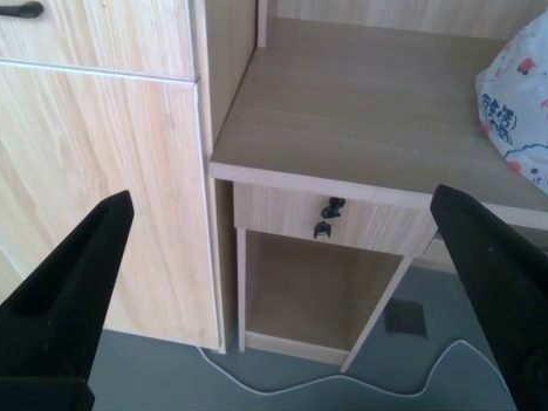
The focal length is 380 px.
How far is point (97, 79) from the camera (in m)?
0.45
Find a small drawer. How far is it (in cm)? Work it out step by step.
Pixel: (276, 211)
Edge pixels: (235, 203), (412, 232)
Span in the image = sqrt((412 - 235)**2 + (232 - 203)**2) = 179 px
Real span ~ 26.4 cm
Distance = focal length * real span / span in the image = 380 * 26.4 / 179 = 56.0 cm
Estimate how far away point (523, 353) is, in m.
0.09
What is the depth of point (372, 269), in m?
0.83
